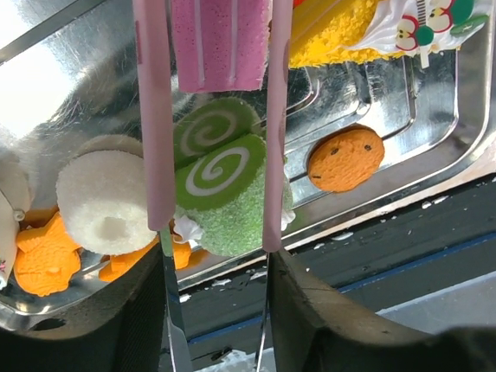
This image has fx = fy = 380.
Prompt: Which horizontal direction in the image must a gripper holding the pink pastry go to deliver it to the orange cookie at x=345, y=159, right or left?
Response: right

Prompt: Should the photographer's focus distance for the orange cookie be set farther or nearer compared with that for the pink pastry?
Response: farther

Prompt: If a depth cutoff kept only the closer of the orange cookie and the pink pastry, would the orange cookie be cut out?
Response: yes

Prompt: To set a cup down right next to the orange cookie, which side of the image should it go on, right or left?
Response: right

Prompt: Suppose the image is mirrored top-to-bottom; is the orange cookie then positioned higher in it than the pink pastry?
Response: yes

